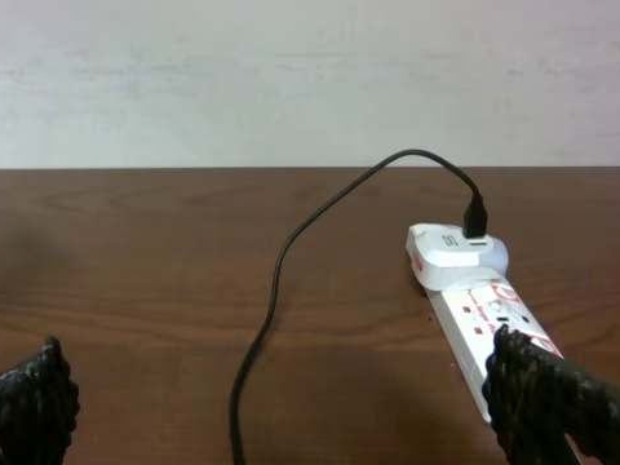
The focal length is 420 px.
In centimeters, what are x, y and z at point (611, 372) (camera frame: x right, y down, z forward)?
(20.8, 9.7, 31.0)

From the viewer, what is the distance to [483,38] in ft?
1.765

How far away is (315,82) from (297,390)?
40.7 cm

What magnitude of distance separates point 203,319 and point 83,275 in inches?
5.52

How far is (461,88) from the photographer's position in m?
0.569

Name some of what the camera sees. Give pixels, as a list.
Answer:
- cable (275, 291)

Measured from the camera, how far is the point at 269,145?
59.6cm

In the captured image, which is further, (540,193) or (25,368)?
(540,193)

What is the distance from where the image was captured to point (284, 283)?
384 millimetres

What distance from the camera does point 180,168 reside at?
1.983 ft

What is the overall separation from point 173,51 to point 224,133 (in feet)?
0.407

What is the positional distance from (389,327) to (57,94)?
0.527 m

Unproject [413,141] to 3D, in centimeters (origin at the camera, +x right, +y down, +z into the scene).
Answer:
(14.5, -12.8, 60.5)

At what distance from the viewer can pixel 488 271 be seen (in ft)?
1.094

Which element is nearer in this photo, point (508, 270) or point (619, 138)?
point (508, 270)

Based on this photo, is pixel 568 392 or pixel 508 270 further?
pixel 508 270

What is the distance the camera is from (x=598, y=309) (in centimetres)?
36.5

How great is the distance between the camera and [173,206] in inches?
19.94
